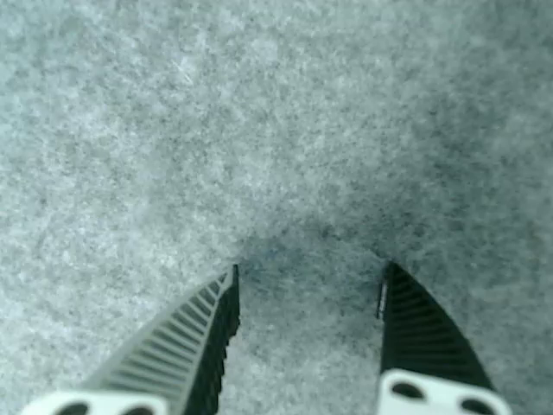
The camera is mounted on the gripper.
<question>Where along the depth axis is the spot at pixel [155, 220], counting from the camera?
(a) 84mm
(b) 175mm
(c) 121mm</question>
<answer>(c) 121mm</answer>
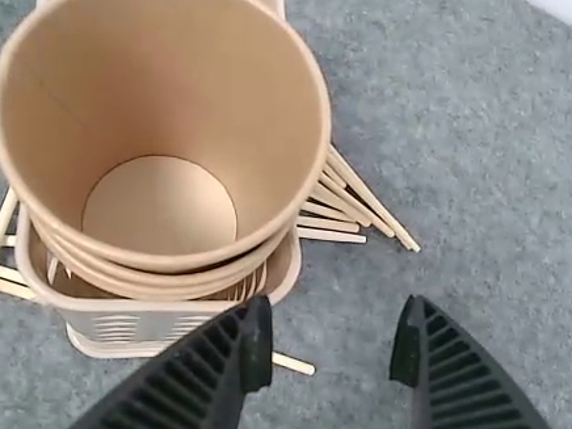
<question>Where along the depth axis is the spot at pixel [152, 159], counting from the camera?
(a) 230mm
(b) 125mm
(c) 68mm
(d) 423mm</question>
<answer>(a) 230mm</answer>
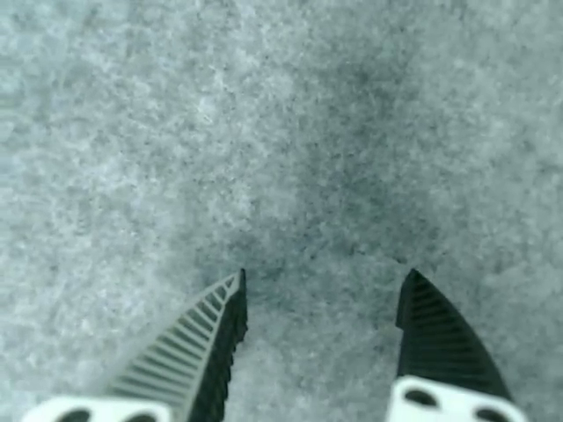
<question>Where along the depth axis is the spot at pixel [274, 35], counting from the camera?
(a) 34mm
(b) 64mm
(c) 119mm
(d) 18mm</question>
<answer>(c) 119mm</answer>
